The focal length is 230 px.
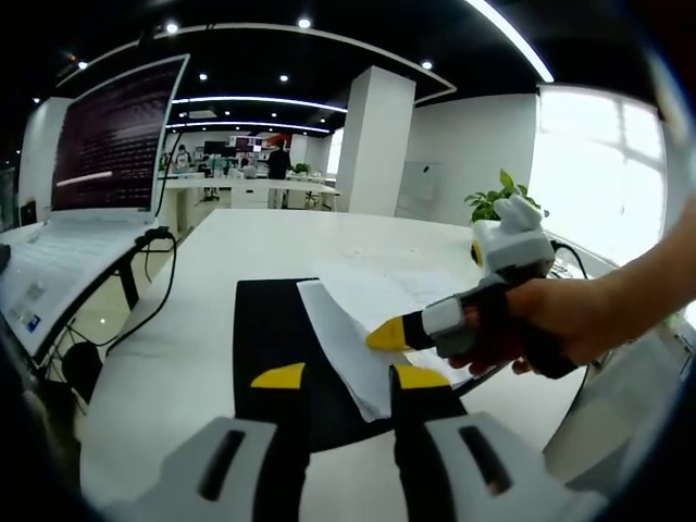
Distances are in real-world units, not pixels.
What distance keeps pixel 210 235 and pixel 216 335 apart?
0.457 meters

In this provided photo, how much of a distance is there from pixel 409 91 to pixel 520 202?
11.286 ft

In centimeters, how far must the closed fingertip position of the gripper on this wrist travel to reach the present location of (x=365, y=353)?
16.4

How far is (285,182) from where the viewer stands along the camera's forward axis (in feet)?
9.529

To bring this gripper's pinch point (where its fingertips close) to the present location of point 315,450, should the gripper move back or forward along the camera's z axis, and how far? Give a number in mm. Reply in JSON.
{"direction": "forward", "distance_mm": 28}

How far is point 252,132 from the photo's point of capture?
560.8cm

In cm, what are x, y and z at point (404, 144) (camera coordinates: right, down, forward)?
(75.5, -164.8, 287.0)

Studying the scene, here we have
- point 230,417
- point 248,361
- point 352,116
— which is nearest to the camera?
point 230,417

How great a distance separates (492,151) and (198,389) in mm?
3313

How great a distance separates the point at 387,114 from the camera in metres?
2.602

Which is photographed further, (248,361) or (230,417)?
(248,361)

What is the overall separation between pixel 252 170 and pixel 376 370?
4.050 meters

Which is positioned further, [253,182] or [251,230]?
[253,182]

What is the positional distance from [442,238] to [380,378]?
2.936ft

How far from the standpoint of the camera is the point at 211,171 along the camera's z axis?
4.564 m

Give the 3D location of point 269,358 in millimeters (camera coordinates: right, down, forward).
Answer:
(-95, 114, 238)

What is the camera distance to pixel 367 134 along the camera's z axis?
8.628 ft

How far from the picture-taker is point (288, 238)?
2.157ft

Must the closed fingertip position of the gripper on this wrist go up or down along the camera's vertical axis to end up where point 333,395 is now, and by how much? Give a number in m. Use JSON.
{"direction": "down", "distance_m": 0.080}

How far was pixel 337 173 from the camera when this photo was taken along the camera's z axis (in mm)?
3219

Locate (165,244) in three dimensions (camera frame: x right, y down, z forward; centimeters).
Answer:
(-209.9, -19.1, 197.2)

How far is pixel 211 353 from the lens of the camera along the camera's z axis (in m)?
0.220

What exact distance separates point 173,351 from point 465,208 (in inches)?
127.97

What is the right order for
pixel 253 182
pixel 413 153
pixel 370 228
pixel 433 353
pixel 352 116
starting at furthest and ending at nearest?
pixel 413 153 → pixel 352 116 → pixel 253 182 → pixel 370 228 → pixel 433 353

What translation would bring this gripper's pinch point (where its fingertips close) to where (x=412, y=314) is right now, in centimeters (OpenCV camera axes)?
(4.8, -1.4, 6.6)

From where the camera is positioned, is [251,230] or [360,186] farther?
[360,186]

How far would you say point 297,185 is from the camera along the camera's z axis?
2735 mm
